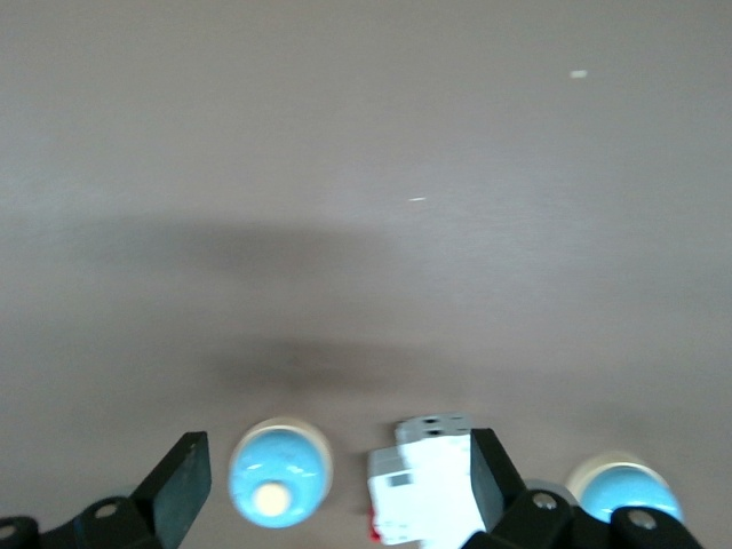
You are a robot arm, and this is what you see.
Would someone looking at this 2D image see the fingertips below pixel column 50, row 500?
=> No.
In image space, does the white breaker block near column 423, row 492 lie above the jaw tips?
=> No.
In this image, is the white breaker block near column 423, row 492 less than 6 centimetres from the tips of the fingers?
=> No.
